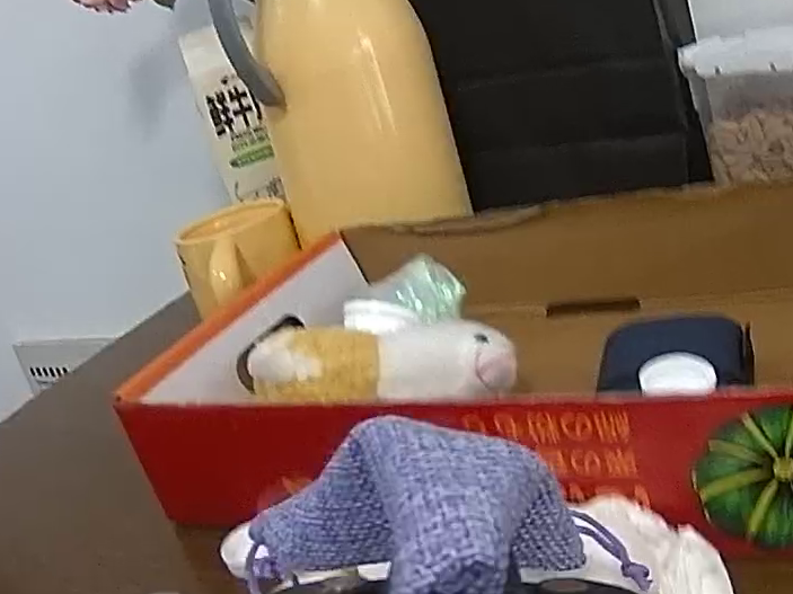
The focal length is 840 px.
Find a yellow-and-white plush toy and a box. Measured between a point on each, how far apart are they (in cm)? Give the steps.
Yellow-and-white plush toy: at (433, 361), depth ≈ 37.6 cm
Box: at (790, 259), depth ≈ 44.2 cm
Gap in the image plane ≈ 20.5 cm
Depth gap = 44.2 - 37.6 = 6.6 cm
Distance = √(gap in the image plane² + depth gap²) = √(20.5² + 6.6²) = 21.5 cm
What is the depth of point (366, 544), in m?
0.14
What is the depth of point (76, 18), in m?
0.98
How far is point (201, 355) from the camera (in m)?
0.42
